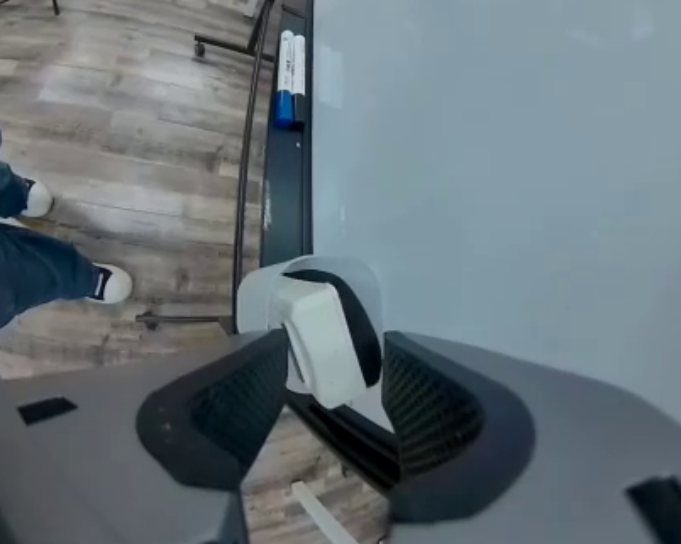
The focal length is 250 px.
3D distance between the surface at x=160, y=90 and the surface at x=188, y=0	70.3 cm
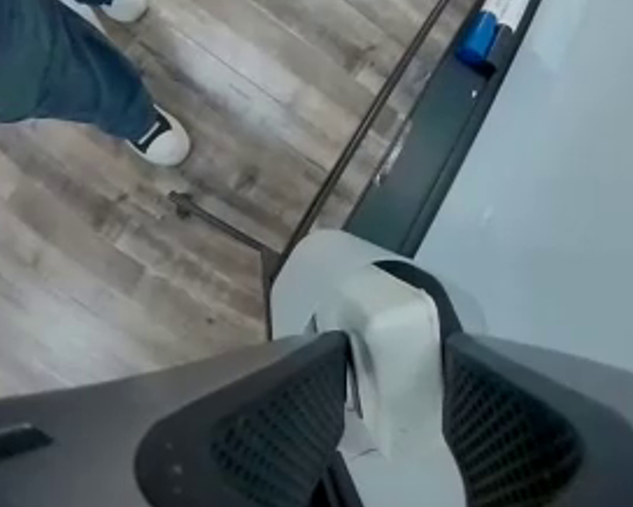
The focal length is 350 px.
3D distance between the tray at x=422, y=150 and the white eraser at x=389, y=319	14.5 cm
